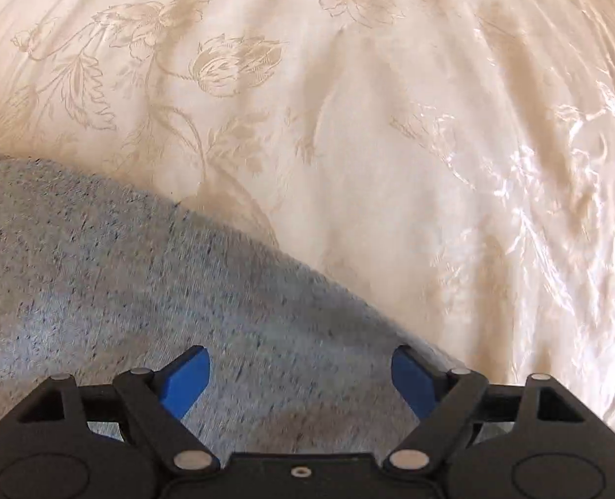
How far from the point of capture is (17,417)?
2.44 inches

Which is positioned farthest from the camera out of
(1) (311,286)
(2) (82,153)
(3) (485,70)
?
(3) (485,70)

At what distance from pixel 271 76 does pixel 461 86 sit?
0.484 ft

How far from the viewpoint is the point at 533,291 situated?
0.227 m

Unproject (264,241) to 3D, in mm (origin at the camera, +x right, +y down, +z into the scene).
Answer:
(-24, -4, 207)

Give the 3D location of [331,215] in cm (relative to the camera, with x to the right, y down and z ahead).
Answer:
(1.4, -2.0, 21.7)

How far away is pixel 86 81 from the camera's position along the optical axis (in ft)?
0.696

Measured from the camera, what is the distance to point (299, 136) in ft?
0.734

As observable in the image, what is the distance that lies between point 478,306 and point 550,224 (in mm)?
98

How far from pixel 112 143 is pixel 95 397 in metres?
0.176

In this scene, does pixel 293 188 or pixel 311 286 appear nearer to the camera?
pixel 311 286

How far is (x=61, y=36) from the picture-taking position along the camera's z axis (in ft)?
0.710

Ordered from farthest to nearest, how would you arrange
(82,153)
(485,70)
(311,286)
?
(485,70) → (82,153) → (311,286)

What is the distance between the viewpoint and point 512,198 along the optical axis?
0.239m

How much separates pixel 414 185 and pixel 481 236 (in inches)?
2.29

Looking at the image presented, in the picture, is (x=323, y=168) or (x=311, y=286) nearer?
(x=311, y=286)

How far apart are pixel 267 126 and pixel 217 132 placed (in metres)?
0.032

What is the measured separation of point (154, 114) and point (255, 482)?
0.738ft

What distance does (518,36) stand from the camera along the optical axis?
0.279 meters

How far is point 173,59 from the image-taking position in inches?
8.79

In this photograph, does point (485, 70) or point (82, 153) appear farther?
point (485, 70)

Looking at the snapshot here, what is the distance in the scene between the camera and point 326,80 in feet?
0.770

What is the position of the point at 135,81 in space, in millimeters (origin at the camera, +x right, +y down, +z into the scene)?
(-119, -118, 216)
